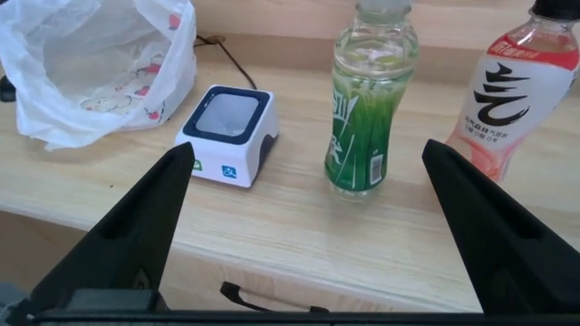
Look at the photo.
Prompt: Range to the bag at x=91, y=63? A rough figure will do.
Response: 24 inches.

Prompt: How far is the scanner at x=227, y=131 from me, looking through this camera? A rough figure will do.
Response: 14 inches.

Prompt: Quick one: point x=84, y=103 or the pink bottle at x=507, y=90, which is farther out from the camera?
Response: Point x=84, y=103.

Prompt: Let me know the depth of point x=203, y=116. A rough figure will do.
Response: 15 inches.

